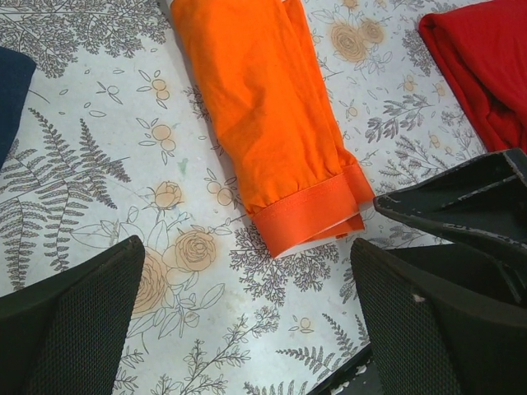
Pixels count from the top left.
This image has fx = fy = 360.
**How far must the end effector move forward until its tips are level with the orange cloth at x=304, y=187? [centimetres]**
That'd be 7.6 centimetres.

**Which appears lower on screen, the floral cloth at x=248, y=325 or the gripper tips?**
The floral cloth at x=248, y=325 is lower in the image.

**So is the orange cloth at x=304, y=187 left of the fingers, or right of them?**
Right, judging by the image.

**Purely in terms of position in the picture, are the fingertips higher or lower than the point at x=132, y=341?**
The fingertips are higher in the picture.

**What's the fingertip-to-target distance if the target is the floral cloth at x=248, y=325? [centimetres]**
9.7 centimetres, roughly.

